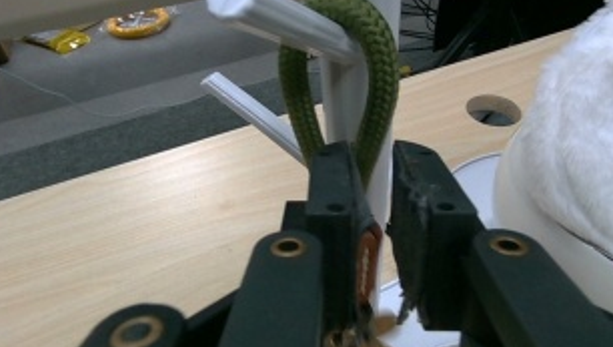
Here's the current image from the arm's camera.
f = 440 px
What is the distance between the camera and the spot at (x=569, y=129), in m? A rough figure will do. 0.16 meters.
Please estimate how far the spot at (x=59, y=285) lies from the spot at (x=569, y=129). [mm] 299 millimeters.
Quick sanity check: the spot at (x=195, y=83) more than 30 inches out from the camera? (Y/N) Y.
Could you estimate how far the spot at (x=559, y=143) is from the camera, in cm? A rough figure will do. 16 centimeters.
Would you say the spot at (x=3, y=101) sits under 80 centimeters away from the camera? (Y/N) N.
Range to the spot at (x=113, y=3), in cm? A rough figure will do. 139 centimeters.
